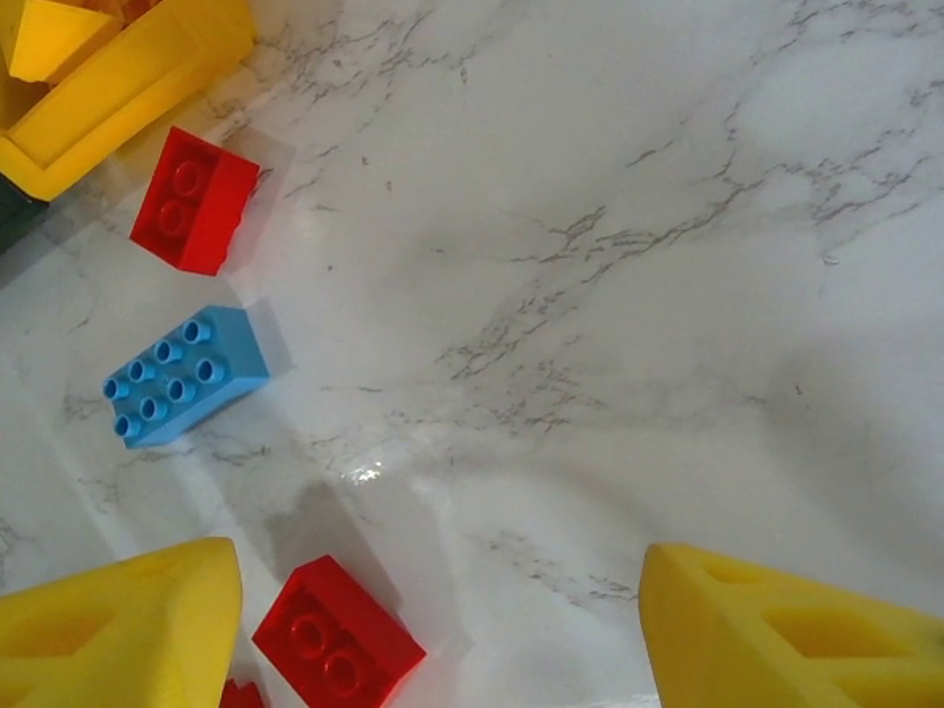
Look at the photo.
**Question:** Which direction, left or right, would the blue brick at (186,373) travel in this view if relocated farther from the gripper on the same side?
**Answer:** Left.

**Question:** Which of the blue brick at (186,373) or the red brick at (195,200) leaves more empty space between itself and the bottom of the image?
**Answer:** The red brick.

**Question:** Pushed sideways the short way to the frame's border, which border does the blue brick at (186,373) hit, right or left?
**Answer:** Left.

